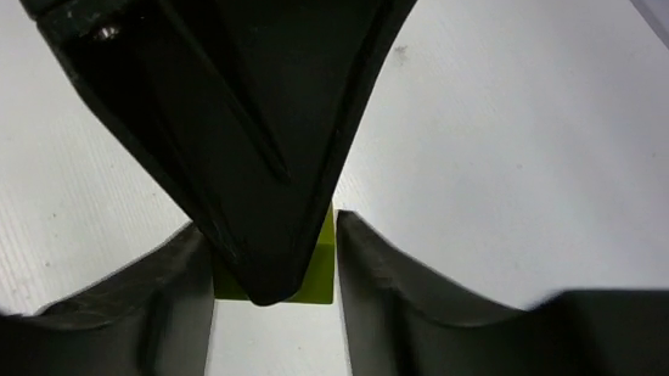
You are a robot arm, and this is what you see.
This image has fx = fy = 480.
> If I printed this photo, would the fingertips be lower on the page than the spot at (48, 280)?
no
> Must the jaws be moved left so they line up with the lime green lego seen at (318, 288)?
no
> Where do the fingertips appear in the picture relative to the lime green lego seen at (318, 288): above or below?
above
